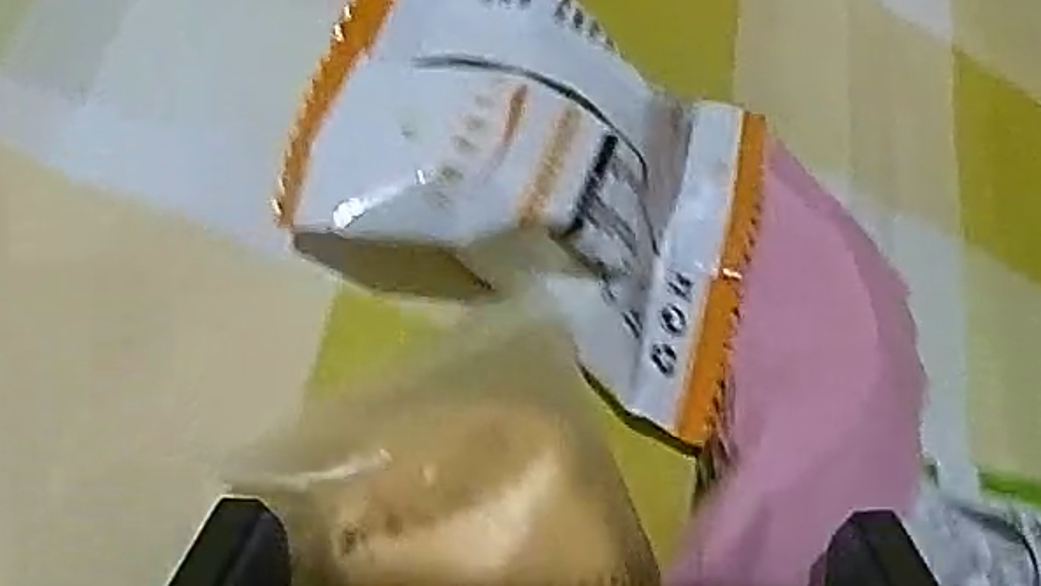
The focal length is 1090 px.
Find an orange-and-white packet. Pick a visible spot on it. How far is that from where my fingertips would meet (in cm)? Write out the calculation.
Where the fingertips would meet: at (551, 519), depth ≈ 13.1 cm
Orange-and-white packet: at (476, 121), depth ≈ 13.5 cm
Ahead = object depth − fingertip depth = 13.5 − 13.1 = 0.4 cm
Right of the fingertips ≈ -0.9 cm
Down from the fingertips ≈ -4.9 cm
Total distance = √(ahead² + right² + down²) = √(0.4² + (-0.9)² + (-4.9)²) = 5.0 cm
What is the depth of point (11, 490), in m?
0.108
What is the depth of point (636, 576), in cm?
12.2
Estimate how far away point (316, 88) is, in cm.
13.8
